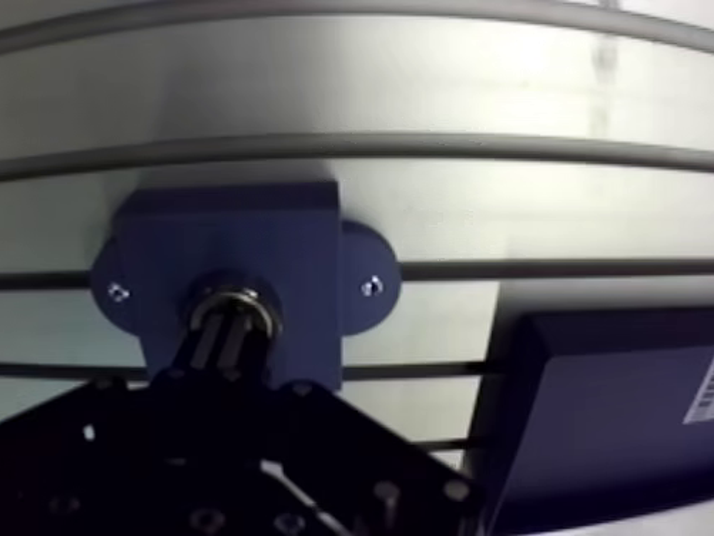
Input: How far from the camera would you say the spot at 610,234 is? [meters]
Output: 0.205
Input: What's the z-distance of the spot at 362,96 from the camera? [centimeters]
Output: 17.5
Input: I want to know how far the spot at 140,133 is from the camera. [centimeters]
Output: 17.5
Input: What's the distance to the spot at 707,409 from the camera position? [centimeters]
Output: 25.5
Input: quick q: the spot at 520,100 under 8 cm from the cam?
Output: no
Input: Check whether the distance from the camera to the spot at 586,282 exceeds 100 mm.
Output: yes
